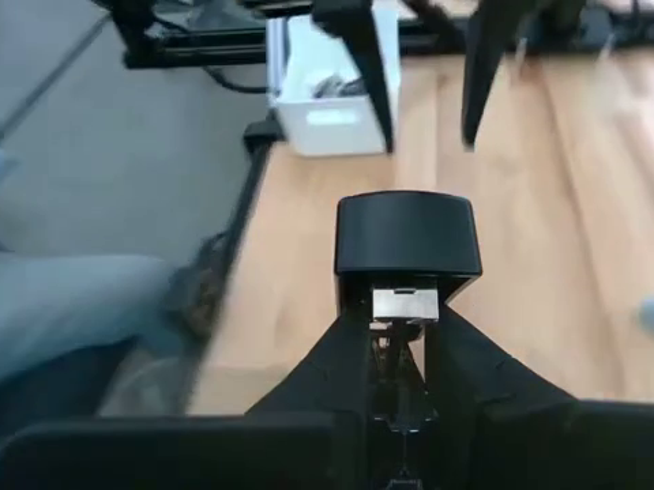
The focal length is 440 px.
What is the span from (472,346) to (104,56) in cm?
300.5

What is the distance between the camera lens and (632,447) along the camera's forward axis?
34 mm

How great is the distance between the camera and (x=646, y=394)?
313 millimetres

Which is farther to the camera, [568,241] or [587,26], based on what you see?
[587,26]

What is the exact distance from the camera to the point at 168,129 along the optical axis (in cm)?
203.6

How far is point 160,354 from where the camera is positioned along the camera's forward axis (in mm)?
393

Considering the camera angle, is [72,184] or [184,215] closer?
[184,215]

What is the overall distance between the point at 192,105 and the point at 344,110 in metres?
1.85

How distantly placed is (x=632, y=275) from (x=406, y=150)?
26.2cm

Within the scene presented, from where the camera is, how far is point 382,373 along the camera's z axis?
0.312 ft

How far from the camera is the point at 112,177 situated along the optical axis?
1.88 meters

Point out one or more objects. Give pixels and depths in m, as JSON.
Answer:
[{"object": "small black stapler", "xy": [403, 238], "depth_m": 0.093}]

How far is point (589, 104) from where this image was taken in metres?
0.51

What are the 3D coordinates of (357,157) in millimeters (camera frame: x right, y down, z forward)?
(37, -103, 517)

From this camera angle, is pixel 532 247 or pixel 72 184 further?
pixel 72 184

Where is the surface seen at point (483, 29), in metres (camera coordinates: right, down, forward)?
(0.074, -0.102, 0.204)

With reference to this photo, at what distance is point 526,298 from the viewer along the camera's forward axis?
37.5cm

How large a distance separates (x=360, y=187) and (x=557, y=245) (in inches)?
8.20
